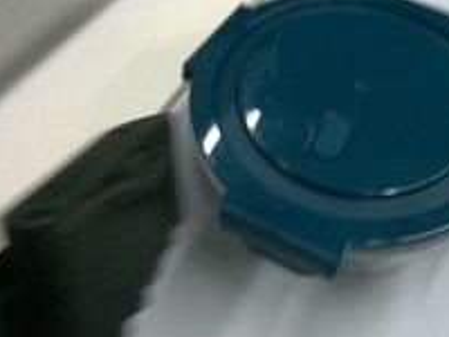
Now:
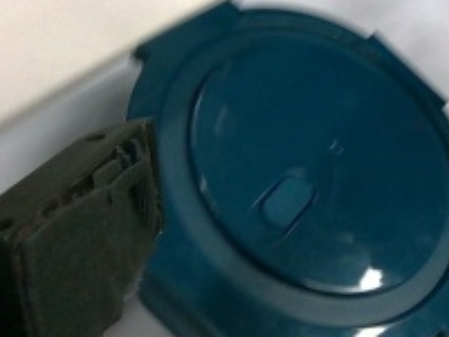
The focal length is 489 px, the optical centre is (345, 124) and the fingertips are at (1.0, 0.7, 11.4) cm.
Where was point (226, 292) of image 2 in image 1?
[303, 215]
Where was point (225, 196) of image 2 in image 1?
[282, 149]
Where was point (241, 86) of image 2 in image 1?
[270, 67]
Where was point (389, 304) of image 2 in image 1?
[448, 188]
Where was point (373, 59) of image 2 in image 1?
[375, 6]
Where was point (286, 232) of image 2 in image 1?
[338, 160]
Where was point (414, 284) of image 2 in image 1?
out of view
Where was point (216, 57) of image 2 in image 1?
[244, 53]
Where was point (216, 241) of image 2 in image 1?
[285, 183]
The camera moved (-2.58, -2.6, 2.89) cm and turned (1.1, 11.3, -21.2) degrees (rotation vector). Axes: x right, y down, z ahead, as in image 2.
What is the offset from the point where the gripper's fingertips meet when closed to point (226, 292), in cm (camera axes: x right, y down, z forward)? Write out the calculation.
Match in image 1: (303, 215)
Lens distortion: small
With the camera's turn undone = (303, 215) rotated by (-1.1, -11.3, 21.2) degrees = (171, 188)
Parallax in y = 188 - 292 = -104 px
Pixels from centre = 188 - 124 = 64 px
Depth = (focal length * move down - pixels from centre * move ahead) / parallax = (489 * (-2.6) - 64 * 2.89) / (-104) = (-1271.4 - 184.96) / (-104) = -1456.36 / (-104) = 14.0 cm
Right of the camera = (x - centre x) * depth / focal length = (226 - 345) * 14.0 / 489 = -3.4 cm
Down from the camera = (y - centre y) * depth / focal length = (292 - 124) * 14.0 / 489 = 4.8 cm
From the fingertips = (right, down, depth) - fingertips = (-3.4, 4.8, 14.0) - (1.0, 0.7, 11.4) = (-4.4, 4.1, 2.6) cm
Is that point where the fingertips would close? no
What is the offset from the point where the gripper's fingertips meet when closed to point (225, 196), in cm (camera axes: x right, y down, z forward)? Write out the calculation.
Match in image 1: (282, 149)
Lens distortion: small
With the camera's turn undone = (282, 149) rotated by (-1.1, -11.3, 21.2) degrees = (175, 116)
Parallax in y = 116 - 196 = -80 px
Pixels from centre = 116 - 124 = -8 px
Depth = (focal length * move down - pixels from centre * move ahead) / parallax = (489 * (-2.6) - (-8) * 2.89) / (-80) = (-1271.4 - (-23.12)) / (-80) = -1248.28 / (-80) = 15.6 cm
Right of the camera = (x - centre x) * depth / focal length = (225 - 345) * 15.6 / 489 = -3.8 cm
Down from the camera = (y - centre y) * depth / focal length = (196 - 124) * 15.6 / 489 = 2.3 cm
From the fingertips = (right, down, depth) - fingertips = (-3.8, 2.3, 15.6) - (1.0, 0.7, 11.4) = (-4.8, 1.6, 4.2) cm
Is that point where the fingertips would close? no
